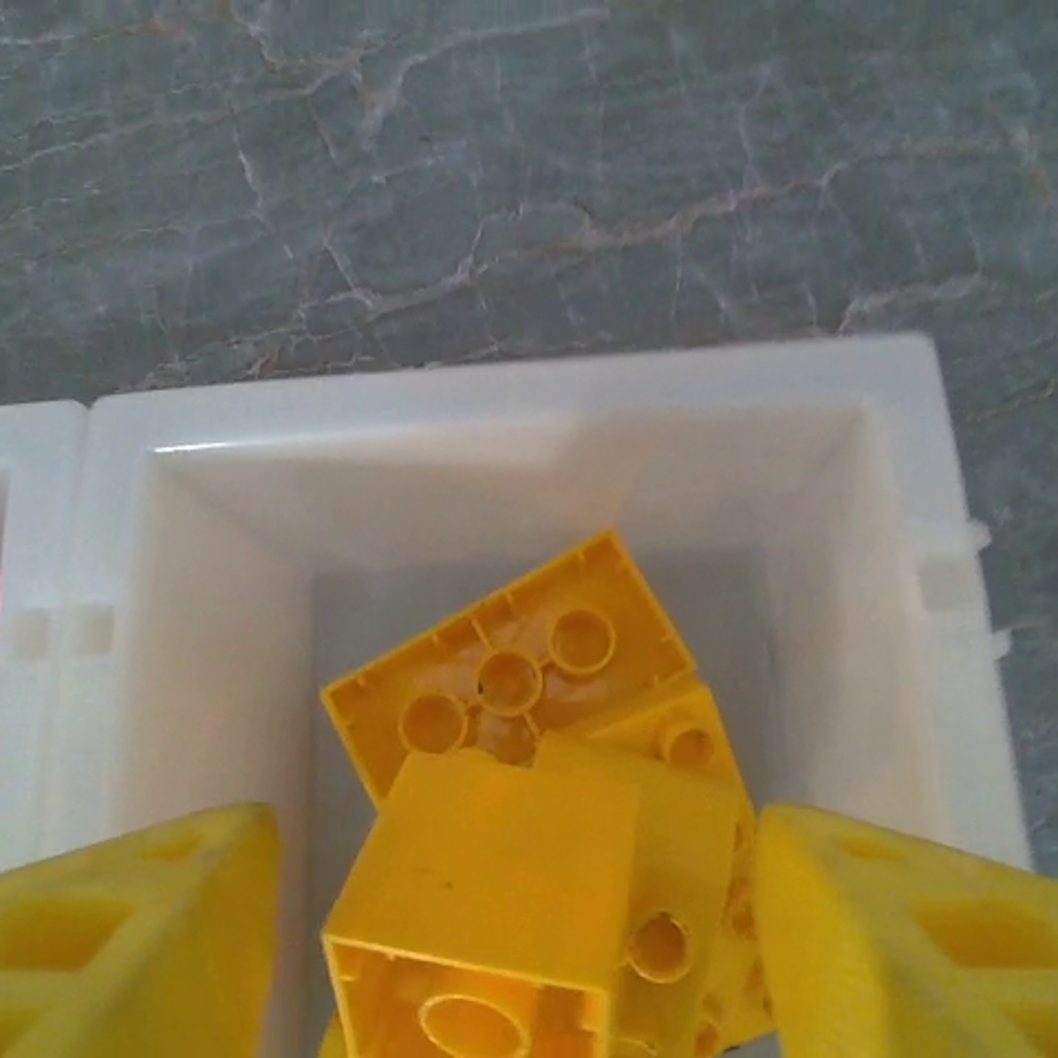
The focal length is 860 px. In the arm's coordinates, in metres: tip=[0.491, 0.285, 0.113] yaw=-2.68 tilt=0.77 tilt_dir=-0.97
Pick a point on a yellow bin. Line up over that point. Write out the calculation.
Yellow bin: pixel (466, 452)
Going straight down, the gripper lands at: (547, 834)
Error right in the picture ~ -0.009 m
Error up in the picture ~ 0.053 m
Picture right, in the arm's axes = (cos(yaw), sin(yaw)) = (cos(-2.68), sin(-2.68)) = (-0.895, -0.445)
Picture up, in the arm's axes = (-sin(yaw), cos(yaw)) = (0.445, -0.895)
Move = error right * picture right + error up * picture up = -0.009 * (-0.895, -0.445) + 0.053 * (0.445, -0.895) = (0.032, -0.043) m
New position = tip + move = (0.491, 0.285) + (0.032, -0.043) = (0.523, 0.242) m
Distance to move = sqrt(0.032**2 + (-0.043)**2) = 0.054 m
Already lined up (within 0.02 m)? 0.054 >= 0.02, so no
